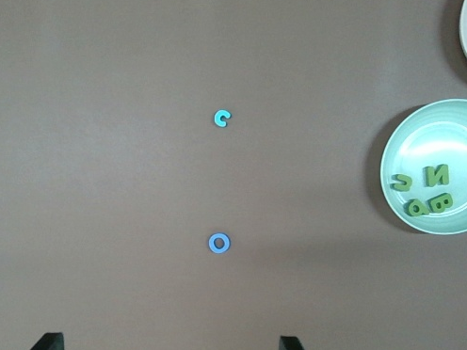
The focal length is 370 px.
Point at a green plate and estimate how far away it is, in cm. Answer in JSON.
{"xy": [438, 157], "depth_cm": 55.0}
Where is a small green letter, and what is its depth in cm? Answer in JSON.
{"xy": [440, 202], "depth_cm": 55.2}
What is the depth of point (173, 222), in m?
0.595
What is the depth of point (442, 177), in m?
0.547
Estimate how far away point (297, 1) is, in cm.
53.7
